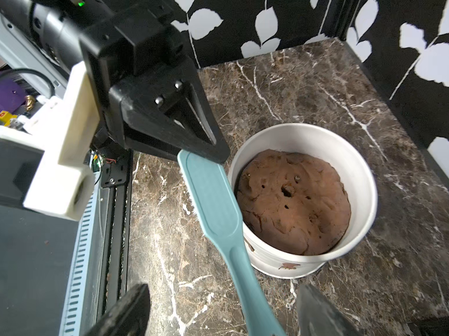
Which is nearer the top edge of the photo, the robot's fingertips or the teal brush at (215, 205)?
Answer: the teal brush at (215, 205)
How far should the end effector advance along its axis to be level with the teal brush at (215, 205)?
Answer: 0.063 m
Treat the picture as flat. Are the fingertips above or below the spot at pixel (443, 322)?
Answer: above
